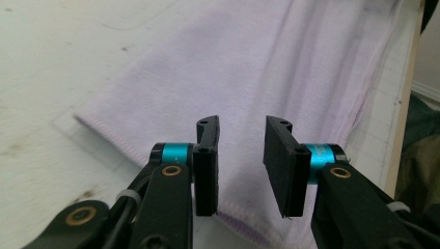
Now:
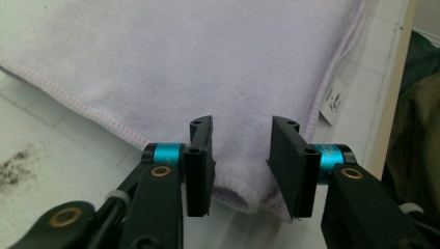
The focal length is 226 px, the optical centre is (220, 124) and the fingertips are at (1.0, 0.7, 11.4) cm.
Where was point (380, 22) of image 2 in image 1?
[382, 96]
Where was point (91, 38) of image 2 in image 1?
[149, 100]
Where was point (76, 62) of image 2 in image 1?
[137, 119]
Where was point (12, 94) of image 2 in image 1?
[81, 140]
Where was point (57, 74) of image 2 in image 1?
[124, 129]
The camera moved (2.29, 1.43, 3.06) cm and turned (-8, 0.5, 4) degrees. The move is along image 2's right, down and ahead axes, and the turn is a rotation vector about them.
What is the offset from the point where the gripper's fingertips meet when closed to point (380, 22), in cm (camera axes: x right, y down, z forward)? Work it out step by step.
Same point in image 1: (382, 96)
Lens distortion: small
Without the rotation = (382, 96) rotated by (8, -0.5, -4) degrees = (381, 52)
Shift in y = 52 - 22 = 30 px
Pixels from centre = 52 - 124 = -72 px
Depth = (focal length * move down - pixels from centre * move ahead) / shift = (226 * 1.43 - (-72) * 3.06) / 30 = (323.18 - (-220.32)) / 30 = 543.5 / 30 = 18.1 cm
Right of the camera ≈ 13.0 cm
Down from the camera ≈ -8.3 cm
From the fingertips = (right, down, depth) - fingertips = (13.0, -8.3, 18.1) - (1.0, 0.7, 11.4) = (12.0, -9.0, 6.7) cm
Between the fingers? no
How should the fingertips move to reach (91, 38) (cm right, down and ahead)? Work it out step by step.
Same point in image 1: (149, 100)
Lens distortion: small
Without the rotation = (149, 100) rotated by (8, -0.5, -4) degrees = (142, 73)
Shift in x = 142 - 91 = 51 px
Pixels from centre = 142 - 220 = -78 px
Depth = (focal length * move right - pixels from centre * move ahead) / shift = (226 * 2.29 - (-78) * 3.06) / 51 = (517.54 - (-238.68)) / 51 = 756.22 / 51 = 14.8 cm
Right of the camera = (x - centre x) * depth / focal length = (91 - 220) * 14.8 / 226 = -8.4 cm
Down from the camera = (y - centre y) * depth / focal length = (38 - 124) * 14.8 / 226 = -5.6 cm
From the fingertips = (right, down, depth) - fingertips = (-8.4, -5.6, 14.8) - (1.0, 0.7, 11.4) = (-9.4, -6.3, 3.4) cm
Between the fingers? no
